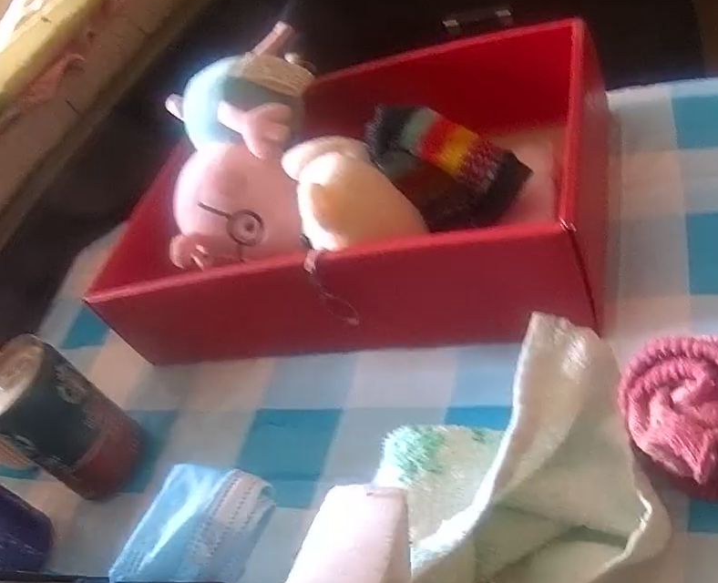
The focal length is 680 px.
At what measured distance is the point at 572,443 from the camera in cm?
23.6

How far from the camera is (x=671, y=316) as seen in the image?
0.934ft

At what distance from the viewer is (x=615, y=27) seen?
766 millimetres

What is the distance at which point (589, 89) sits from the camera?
0.340 meters

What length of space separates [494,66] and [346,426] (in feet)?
0.783

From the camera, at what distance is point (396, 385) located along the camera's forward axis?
1.085ft

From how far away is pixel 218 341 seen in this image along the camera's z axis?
0.387 meters

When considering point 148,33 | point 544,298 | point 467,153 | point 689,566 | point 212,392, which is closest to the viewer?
point 689,566

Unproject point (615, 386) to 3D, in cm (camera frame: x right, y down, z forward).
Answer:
(10.4, 3.5, 26.0)

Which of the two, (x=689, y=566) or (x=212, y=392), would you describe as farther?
(x=212, y=392)

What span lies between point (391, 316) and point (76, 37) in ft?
1.742

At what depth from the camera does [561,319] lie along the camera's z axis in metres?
0.272

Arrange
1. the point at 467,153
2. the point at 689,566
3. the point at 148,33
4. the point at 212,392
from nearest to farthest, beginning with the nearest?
the point at 689,566, the point at 467,153, the point at 212,392, the point at 148,33

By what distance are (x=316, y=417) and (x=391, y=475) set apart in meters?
0.101

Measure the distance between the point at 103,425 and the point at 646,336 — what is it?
28.1 centimetres

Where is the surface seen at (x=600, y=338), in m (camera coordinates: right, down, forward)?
(0.101, 0.016, 0.272)

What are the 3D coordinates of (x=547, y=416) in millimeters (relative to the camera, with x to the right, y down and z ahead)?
(68, 43, 235)

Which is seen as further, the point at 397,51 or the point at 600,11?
the point at 397,51

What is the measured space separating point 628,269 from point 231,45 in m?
0.689

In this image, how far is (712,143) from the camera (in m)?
0.347

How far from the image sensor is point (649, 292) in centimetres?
29.9

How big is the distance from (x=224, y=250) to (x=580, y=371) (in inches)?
8.75

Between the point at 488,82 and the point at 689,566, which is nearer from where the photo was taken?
the point at 689,566
